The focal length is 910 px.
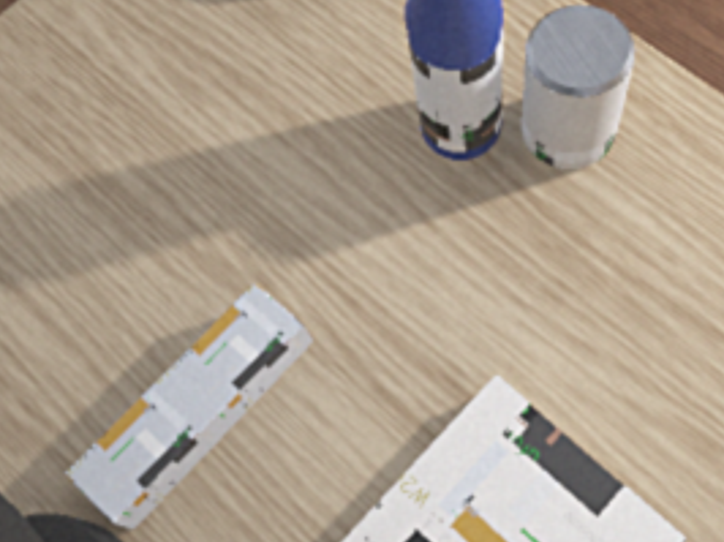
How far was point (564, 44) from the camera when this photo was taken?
2.009 feet

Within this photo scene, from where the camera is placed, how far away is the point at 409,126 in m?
0.732

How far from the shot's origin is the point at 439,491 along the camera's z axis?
0.596m

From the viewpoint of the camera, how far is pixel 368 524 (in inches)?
23.42

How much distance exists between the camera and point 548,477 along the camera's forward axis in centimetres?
58.9

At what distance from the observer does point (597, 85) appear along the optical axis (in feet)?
1.959

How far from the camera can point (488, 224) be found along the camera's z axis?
0.691 m

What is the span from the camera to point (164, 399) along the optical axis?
0.634m
